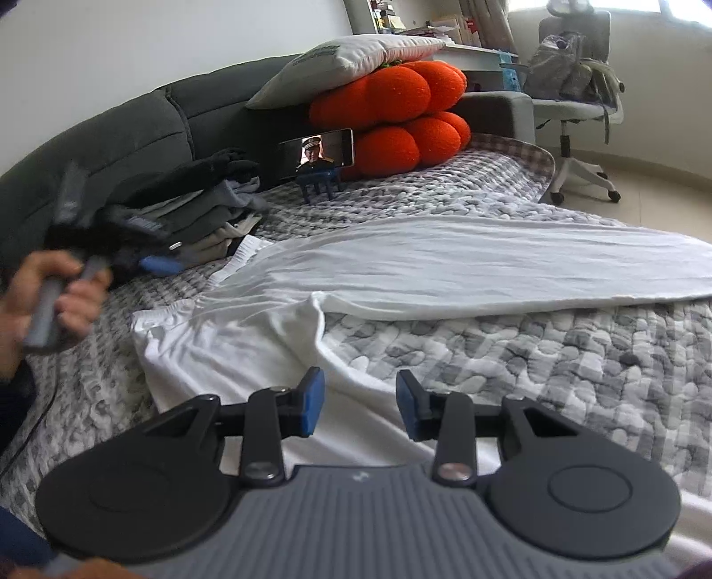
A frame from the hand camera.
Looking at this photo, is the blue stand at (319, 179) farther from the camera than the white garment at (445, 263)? Yes.
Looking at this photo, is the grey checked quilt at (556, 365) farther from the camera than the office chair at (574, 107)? No.
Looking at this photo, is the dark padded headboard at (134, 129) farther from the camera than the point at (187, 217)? Yes.
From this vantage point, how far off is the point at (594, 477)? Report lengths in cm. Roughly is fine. Roughly 5 cm from the viewpoint.
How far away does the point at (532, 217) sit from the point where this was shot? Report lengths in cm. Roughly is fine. Around 33 cm.
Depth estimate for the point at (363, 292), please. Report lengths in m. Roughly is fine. Maybe 0.27 m.
